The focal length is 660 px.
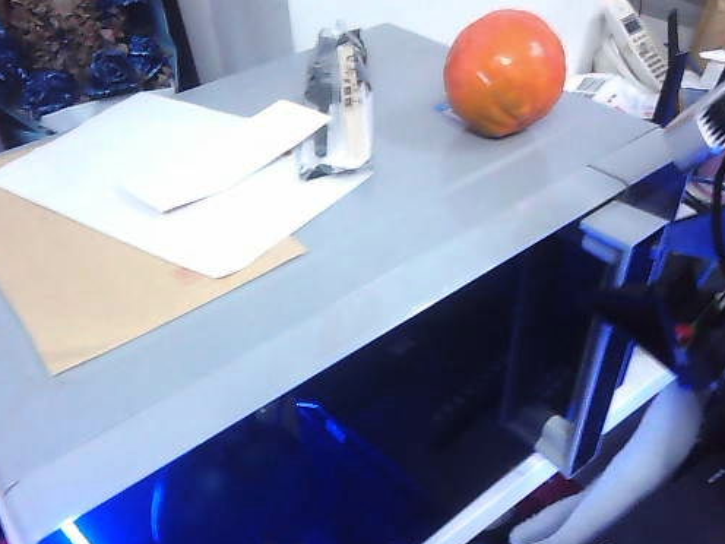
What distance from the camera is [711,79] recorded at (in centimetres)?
87.1

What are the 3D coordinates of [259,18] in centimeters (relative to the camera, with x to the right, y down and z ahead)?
(-11.6, -28.4, 75.3)

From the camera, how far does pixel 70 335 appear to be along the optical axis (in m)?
0.318

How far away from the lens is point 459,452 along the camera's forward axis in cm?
52.9

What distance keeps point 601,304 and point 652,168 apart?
0.356 feet

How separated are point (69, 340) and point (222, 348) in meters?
0.075

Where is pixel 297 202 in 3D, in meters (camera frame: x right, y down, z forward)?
(-0.039, -0.042, 0.399)

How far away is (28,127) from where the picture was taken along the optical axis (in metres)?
0.628

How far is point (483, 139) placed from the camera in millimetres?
454

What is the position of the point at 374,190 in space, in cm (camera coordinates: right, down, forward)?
(0.8, -5.0, 41.0)

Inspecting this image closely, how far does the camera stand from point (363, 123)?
0.461m

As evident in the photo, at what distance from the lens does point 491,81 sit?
1.350 ft

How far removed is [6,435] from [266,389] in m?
0.110

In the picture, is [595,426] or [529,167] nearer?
[529,167]

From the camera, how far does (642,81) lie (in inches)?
40.17

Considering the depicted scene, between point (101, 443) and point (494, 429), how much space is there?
1.146 feet

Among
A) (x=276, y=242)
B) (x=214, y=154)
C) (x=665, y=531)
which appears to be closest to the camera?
(x=276, y=242)

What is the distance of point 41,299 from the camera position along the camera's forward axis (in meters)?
0.340

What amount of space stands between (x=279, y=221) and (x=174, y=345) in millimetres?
105

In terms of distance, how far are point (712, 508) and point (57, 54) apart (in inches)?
33.77

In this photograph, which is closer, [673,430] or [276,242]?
[276,242]

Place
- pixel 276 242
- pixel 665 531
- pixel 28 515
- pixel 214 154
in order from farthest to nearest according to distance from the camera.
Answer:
pixel 665 531 > pixel 214 154 > pixel 276 242 > pixel 28 515
